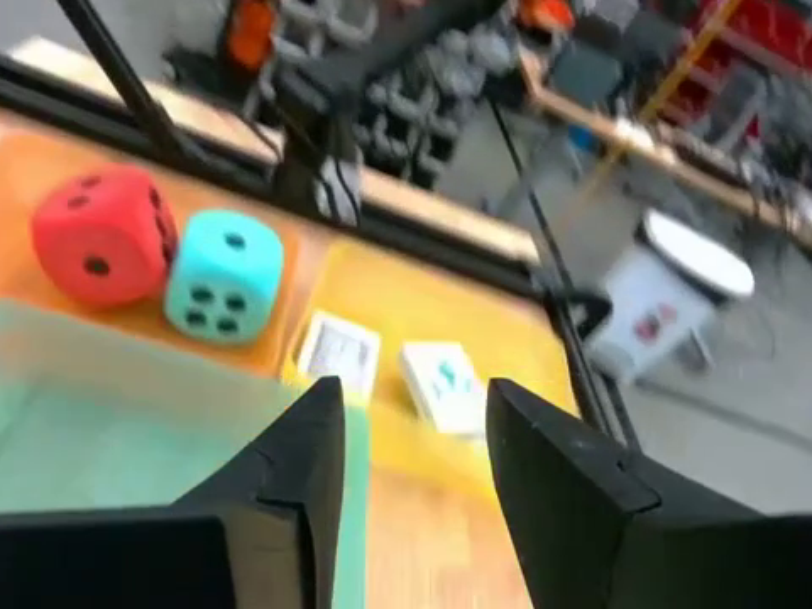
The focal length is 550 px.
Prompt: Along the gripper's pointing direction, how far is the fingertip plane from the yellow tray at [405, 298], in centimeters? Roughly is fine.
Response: 43 centimeters along the approach axis.

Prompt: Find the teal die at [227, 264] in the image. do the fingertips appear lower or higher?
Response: The fingertips are lower in the image.

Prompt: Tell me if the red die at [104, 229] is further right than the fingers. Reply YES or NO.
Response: NO

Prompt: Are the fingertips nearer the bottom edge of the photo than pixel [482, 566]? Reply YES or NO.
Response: NO.

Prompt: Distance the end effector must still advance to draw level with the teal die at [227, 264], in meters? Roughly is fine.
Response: Around 0.29 meters to go.

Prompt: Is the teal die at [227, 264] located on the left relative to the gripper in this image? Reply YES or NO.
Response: YES

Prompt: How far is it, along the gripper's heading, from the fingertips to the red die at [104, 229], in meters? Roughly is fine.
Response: The red die at [104, 229] is 0.27 meters ahead.

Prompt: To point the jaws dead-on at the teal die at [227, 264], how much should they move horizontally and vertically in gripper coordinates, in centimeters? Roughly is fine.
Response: To center the teal die at [227, 264] on the tool axis, the gripper moves 11 centimeters to the left and 5 centimeters down.

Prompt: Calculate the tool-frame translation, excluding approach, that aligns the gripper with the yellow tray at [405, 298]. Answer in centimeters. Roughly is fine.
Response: It's 3 centimeters to the right and 13 centimeters down.

